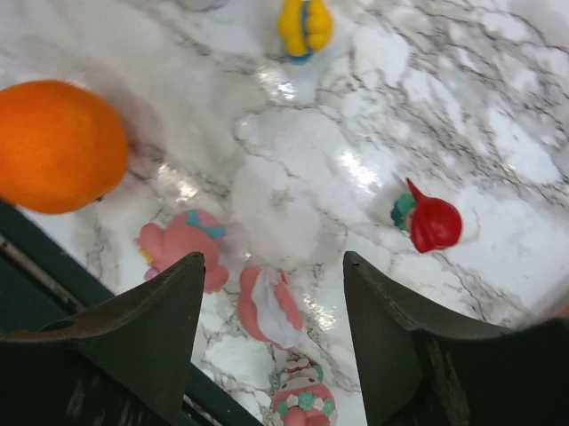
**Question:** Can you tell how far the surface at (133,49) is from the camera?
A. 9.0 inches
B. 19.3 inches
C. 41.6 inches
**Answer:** A

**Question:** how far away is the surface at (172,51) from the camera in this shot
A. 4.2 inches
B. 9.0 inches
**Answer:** B

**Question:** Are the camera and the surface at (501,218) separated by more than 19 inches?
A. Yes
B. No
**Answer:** B

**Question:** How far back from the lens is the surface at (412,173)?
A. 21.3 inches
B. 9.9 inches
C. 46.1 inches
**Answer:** B

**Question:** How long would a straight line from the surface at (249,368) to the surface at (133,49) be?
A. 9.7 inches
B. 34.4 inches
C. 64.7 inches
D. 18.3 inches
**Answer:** A

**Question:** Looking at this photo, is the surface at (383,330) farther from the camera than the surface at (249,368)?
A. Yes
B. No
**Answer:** B

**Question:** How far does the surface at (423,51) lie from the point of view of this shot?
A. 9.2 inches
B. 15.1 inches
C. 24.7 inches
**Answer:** A

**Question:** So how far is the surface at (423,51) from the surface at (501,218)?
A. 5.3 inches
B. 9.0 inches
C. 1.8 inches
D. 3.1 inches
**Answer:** A

